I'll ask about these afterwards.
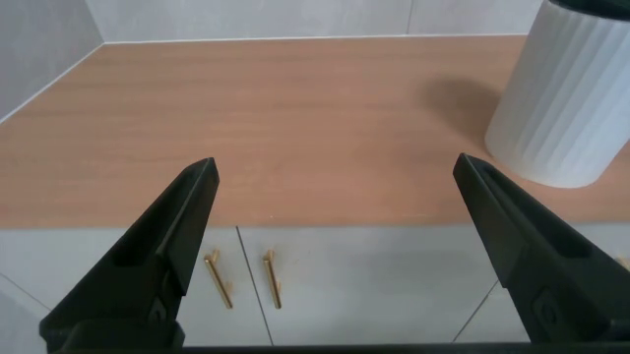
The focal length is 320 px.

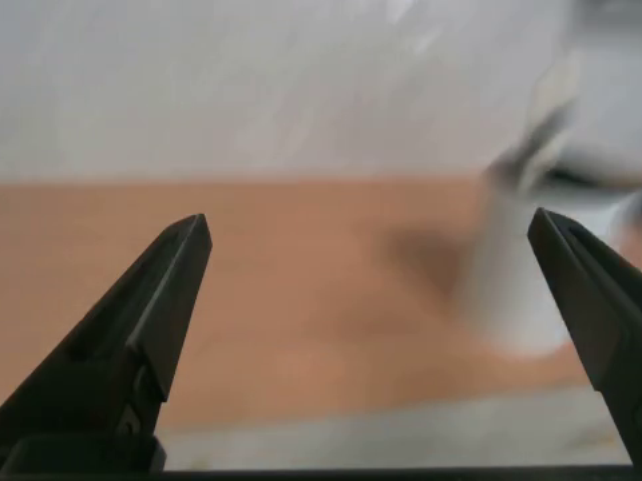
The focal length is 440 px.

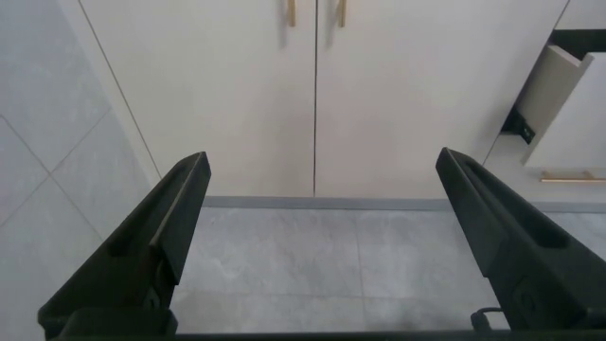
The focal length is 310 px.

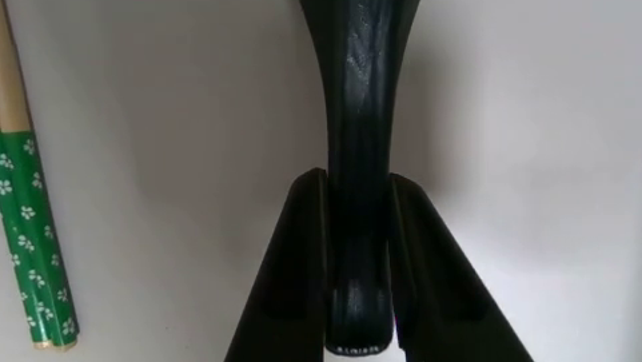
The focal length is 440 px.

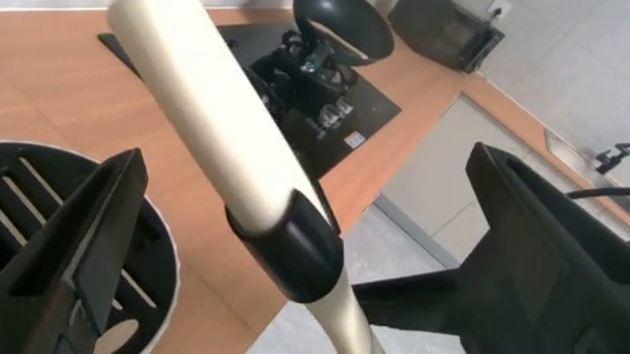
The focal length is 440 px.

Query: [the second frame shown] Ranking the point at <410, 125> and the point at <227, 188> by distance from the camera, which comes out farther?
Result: The point at <410, 125>
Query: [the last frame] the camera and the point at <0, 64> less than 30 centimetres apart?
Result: No
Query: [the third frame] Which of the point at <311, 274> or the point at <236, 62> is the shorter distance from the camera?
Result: The point at <236, 62>
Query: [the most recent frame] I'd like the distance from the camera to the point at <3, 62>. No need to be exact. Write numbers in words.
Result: Fifty-one centimetres
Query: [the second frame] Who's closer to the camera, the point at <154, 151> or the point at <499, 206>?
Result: The point at <499, 206>
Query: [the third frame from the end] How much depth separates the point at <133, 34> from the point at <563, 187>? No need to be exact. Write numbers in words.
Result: Twenty-seven centimetres
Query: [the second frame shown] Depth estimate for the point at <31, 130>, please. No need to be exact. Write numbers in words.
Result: Eighty-one centimetres
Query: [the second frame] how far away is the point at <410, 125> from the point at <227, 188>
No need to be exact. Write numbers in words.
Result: Forty centimetres
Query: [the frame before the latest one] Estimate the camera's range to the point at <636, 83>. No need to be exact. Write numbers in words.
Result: Fourteen centimetres
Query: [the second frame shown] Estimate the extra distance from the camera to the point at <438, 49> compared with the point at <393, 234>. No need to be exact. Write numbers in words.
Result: Eighteen centimetres
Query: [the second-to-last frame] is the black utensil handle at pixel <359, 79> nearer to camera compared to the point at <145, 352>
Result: Yes
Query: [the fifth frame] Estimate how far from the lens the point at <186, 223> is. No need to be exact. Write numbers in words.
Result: Fifty-one centimetres
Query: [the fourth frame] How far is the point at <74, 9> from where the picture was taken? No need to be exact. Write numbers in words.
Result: Thirteen centimetres
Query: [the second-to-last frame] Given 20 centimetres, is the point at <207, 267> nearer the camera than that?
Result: Yes
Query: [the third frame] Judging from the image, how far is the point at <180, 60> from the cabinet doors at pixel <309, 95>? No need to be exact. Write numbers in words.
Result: Twenty-five centimetres
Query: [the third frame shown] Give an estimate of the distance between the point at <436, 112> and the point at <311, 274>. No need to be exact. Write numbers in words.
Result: Fifty centimetres
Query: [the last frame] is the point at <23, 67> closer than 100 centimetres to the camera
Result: Yes
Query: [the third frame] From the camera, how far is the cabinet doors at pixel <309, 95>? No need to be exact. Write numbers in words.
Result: Sixty-two centimetres
